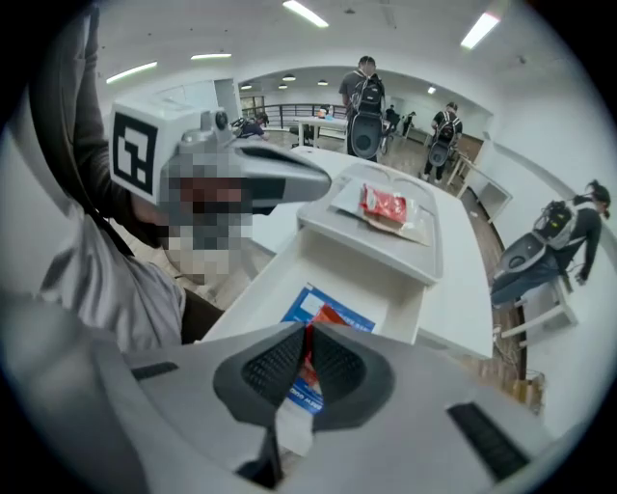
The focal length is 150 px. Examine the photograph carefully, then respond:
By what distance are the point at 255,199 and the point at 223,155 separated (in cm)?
4.3

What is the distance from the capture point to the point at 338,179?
24.1cm

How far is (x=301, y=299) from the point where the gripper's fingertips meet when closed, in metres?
0.071

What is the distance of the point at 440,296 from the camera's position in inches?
7.94

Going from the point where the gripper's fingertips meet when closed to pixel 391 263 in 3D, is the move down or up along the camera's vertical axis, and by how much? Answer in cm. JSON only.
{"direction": "up", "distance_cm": 3.8}

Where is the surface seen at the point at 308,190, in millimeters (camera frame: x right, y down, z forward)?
(-1, -50, 117)

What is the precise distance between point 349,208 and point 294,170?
3.82 inches

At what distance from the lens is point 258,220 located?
0.297 metres

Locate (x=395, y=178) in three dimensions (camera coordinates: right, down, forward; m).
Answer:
(0.178, -0.146, 0.257)

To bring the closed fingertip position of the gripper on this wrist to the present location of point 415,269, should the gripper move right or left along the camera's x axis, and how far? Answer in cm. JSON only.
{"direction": "right", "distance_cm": 11.7}

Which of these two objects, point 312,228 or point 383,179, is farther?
point 383,179

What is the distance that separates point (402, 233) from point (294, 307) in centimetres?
16.1

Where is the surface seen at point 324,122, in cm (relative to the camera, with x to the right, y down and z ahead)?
(20.2, -175.5, 161.4)

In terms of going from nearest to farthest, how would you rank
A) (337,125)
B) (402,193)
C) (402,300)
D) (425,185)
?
(402,300) → (402,193) → (425,185) → (337,125)

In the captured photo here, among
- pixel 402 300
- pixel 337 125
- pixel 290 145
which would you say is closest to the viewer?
pixel 402 300

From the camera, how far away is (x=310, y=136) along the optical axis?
2.484 m

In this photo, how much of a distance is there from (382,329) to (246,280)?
3.417ft

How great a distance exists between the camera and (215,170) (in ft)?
0.278

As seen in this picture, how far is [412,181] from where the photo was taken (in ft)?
0.857

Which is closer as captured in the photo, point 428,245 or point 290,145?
point 428,245

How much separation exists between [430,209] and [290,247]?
24.2 cm

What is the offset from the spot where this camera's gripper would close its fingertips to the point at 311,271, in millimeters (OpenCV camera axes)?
(10, -22, 95)

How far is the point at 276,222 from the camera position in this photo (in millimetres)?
294

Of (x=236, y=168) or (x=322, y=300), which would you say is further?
(x=322, y=300)

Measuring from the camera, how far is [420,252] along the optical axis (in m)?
0.147

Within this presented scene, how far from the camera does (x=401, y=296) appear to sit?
17.6 cm

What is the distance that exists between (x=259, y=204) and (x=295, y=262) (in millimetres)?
111
